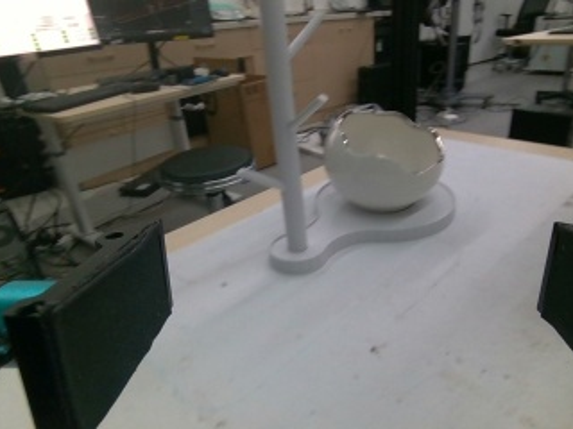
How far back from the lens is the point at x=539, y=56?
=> 427.2 centimeters
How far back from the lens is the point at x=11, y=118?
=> 226.2 centimeters
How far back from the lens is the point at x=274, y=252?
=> 38.6 centimeters
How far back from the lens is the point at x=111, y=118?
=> 181.5 centimeters
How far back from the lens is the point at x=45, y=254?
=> 172.7 centimeters
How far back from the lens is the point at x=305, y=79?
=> 301.0 centimeters
